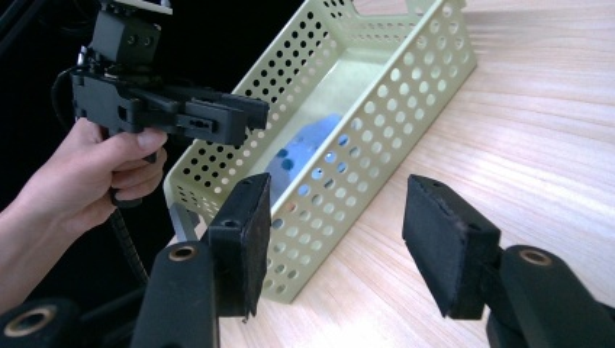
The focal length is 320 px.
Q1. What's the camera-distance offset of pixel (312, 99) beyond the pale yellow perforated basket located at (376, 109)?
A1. Roughly 18.2 cm

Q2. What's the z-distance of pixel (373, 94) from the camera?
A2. Roughly 21.9 cm

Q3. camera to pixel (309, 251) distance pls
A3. Roughly 25.1 cm

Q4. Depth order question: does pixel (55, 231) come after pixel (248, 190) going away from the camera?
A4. Yes

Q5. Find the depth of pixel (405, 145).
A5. Roughly 26.0 cm

